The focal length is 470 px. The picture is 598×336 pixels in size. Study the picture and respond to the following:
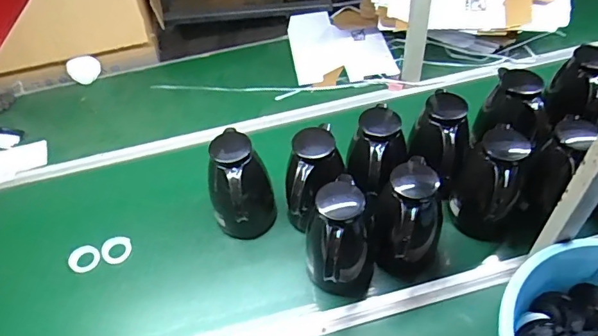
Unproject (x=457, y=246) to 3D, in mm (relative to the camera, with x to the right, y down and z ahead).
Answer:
(326, 162, 969)

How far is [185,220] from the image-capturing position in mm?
1021

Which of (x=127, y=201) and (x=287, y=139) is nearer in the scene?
(x=127, y=201)

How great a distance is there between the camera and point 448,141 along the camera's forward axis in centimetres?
91.9

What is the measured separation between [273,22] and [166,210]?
5.798 feet

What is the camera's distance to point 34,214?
3.221 feet

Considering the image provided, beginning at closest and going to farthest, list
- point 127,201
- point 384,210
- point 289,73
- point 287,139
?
point 384,210 < point 127,201 < point 287,139 < point 289,73

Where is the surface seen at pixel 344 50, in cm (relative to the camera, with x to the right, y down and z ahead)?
(13.5, -35.0, 141.0)

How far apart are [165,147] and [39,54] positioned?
50.6 centimetres

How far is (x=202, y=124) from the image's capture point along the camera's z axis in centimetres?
136.5

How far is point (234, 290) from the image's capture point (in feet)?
2.967

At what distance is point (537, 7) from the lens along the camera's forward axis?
1.297 m

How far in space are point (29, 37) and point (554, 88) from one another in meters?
1.341

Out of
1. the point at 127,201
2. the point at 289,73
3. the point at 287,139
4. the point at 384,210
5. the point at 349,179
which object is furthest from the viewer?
the point at 289,73

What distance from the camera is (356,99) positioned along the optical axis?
1263 millimetres

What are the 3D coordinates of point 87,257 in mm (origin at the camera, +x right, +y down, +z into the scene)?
(-435, 184, 970)

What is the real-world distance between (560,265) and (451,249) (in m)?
0.221

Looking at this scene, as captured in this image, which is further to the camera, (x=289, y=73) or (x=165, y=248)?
(x=289, y=73)

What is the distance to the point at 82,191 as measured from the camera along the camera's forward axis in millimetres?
1033

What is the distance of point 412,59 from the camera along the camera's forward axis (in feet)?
4.371

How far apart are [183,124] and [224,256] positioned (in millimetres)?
529

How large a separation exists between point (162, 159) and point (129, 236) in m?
0.208

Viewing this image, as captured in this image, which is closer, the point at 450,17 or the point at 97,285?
the point at 97,285
